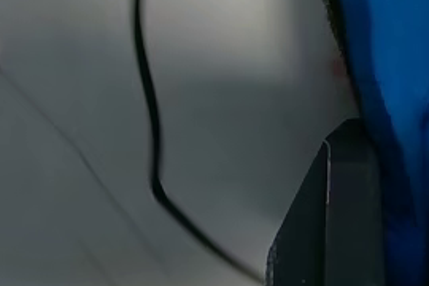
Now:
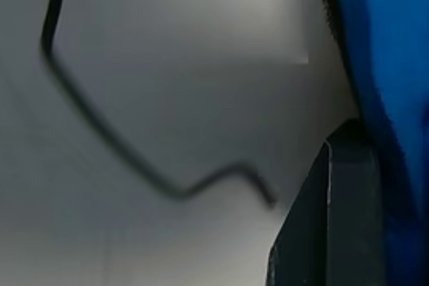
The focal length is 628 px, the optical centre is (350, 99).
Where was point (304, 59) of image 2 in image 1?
hidden
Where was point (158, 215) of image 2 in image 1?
out of view
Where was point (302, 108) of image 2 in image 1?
hidden
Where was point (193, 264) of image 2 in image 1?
out of view
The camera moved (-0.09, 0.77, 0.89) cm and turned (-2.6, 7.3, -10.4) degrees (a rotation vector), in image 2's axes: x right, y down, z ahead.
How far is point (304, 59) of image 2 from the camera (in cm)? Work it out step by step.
In image 1: hidden, so can't triangulate
Estimated depth ≈ 13.1 cm
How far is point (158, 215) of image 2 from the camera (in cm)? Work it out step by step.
In image 1: out of view, so can't triangulate
Estimated depth ≈ 12.9 cm
